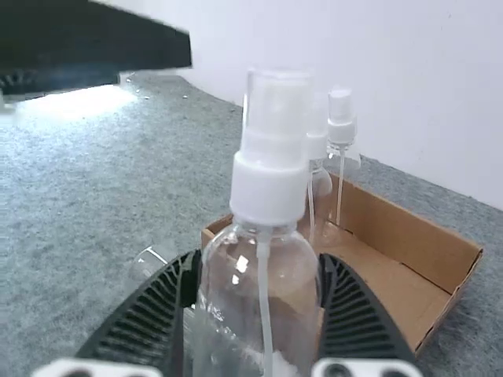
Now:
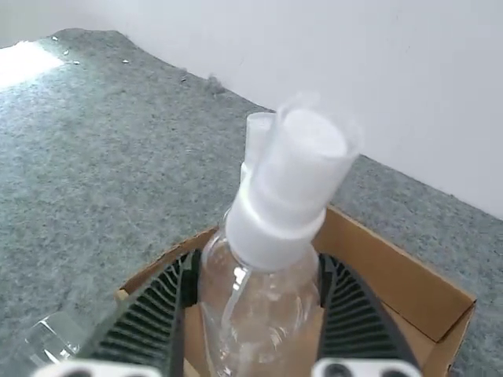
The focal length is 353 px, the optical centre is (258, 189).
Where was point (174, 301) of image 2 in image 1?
on the gripper
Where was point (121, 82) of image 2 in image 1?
[182, 111]
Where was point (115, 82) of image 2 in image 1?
[178, 112]
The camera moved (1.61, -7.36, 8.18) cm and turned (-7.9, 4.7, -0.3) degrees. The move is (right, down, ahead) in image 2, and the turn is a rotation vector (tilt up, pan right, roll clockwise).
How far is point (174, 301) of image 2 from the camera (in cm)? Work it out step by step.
Same point in image 1: it moves with the camera, so can't triangulate
Estimated depth ≈ 10.1 cm
